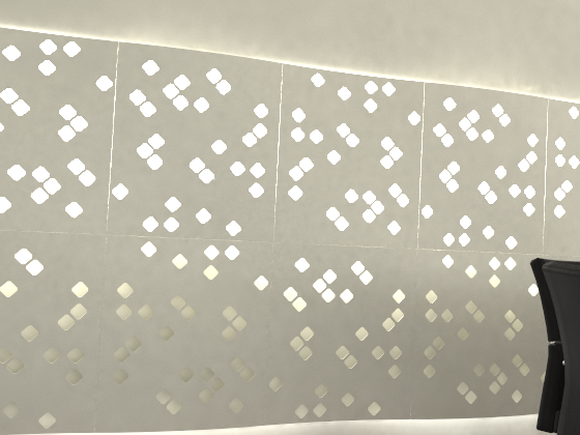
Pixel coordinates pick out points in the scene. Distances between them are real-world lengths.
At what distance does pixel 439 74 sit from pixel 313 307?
3.53ft

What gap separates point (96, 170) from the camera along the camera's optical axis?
3078mm

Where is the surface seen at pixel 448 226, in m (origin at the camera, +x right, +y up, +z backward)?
(0.63, -0.03, -3.61)

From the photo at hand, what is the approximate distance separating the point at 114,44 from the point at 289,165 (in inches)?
29.4

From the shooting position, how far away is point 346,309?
342cm

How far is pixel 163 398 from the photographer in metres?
3.23

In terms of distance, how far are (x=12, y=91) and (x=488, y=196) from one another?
1.88 m

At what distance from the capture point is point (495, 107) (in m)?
3.75

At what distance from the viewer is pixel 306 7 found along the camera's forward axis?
3.43 m

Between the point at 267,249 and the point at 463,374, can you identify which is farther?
the point at 463,374

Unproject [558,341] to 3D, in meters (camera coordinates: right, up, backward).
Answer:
(0.68, -0.31, -2.30)

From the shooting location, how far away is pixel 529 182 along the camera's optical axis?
12.3 ft

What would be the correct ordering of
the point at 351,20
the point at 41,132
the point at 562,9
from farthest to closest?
the point at 562,9 → the point at 351,20 → the point at 41,132

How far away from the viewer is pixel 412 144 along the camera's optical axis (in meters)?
3.53

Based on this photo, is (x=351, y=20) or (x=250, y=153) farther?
(x=351, y=20)

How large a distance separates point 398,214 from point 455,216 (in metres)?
0.27

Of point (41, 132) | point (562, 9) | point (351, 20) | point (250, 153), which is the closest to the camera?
point (41, 132)

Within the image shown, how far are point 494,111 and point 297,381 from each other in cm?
137

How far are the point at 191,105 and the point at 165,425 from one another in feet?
3.59

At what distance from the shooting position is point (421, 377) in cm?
354

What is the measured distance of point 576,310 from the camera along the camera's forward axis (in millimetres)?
1794

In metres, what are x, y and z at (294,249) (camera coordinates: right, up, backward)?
(0.02, -0.11, -3.34)

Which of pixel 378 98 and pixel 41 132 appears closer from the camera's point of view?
pixel 41 132
